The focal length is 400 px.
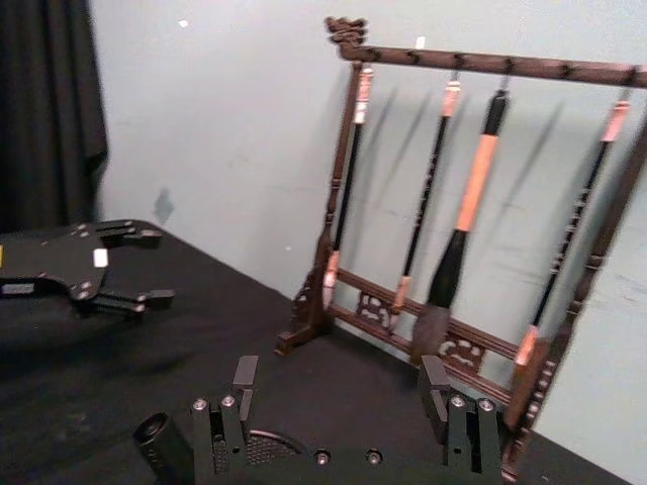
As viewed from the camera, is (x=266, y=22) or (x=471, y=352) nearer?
(x=471, y=352)

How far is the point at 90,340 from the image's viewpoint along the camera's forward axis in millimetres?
436

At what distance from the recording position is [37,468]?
0.952 feet

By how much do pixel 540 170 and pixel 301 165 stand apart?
29.4 centimetres

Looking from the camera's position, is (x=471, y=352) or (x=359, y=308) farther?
(x=359, y=308)

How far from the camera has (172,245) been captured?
28.36 inches

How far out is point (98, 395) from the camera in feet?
1.19

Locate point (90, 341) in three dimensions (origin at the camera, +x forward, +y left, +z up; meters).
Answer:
(0.434, 0.253, -0.108)

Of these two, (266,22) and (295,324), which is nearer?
(295,324)

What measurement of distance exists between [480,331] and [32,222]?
94.2 cm

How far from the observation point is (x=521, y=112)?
0.37 metres

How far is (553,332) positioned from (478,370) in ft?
0.27

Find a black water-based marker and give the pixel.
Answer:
(163, 445)

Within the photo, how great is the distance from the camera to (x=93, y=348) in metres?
0.42

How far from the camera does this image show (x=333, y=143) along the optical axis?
50.8 centimetres

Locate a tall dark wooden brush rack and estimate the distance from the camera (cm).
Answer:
(475, 334), 36.9 cm

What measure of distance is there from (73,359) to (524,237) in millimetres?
466

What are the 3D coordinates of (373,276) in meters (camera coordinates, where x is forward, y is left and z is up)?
(0.501, -0.066, -0.042)

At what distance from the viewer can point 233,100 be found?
611 millimetres
